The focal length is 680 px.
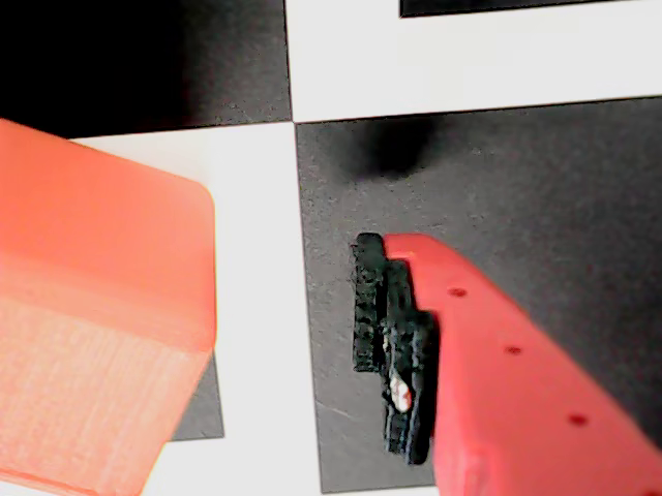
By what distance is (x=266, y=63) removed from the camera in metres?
0.112

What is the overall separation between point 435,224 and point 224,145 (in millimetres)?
41

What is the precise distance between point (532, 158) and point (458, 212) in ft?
0.054

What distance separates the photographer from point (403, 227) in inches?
4.94

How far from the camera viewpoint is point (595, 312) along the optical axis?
13.8 centimetres

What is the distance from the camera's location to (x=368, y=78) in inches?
4.49

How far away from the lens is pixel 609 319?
14.0 centimetres

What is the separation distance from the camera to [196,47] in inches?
4.33

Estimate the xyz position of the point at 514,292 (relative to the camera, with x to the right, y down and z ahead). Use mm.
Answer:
(32, 10, 135)

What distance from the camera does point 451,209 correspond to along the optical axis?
0.411 feet

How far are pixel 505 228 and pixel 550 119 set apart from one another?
2.2 centimetres

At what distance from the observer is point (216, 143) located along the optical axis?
0.116m

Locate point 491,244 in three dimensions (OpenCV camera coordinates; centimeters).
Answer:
(2.6, 0.0, 13.0)

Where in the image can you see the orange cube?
(94, 311)
